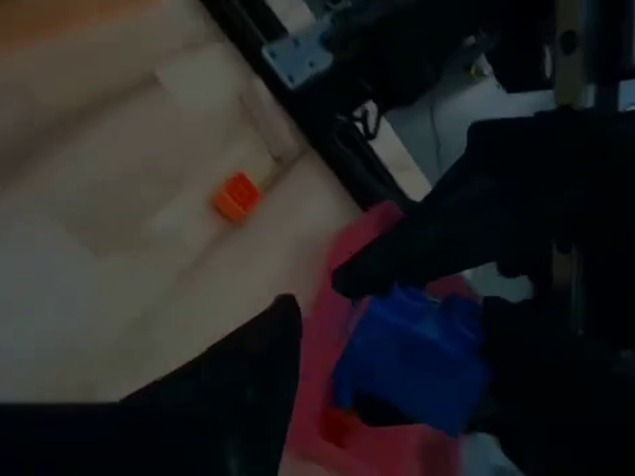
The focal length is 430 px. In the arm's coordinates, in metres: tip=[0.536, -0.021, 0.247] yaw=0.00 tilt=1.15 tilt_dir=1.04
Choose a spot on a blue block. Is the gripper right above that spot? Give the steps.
Blue block: at (412, 364)
Going straight down, the gripper lands at: (394, 316)
Gap right in the image ≈ 0.004 m
Gap up in the image ≈ -0.012 m
Image right, in the arm's axes = (cos(yaw), sin(yaw)) = (cos(0.00), sin(0.00)) = (1.000, 0.000)
Image up, in the arm's axes = (-sin(yaw), cos(yaw)) = (0.000, 1.000)
Move = gap right * image right + gap up * image up = 0.004 * (1.000, 0.000) + (-0.012) * (0.000, 1.000) = (0.004, -0.012) m
Target = tip + move = (0.536, -0.021) + (0.004, -0.012) = (0.540, -0.033) m
Length of the move = sqrt(0.004^2 + (-0.012)^2) = 0.013 m
Lined up (within 0.02 m)? 0.013 < 0.02, so yes
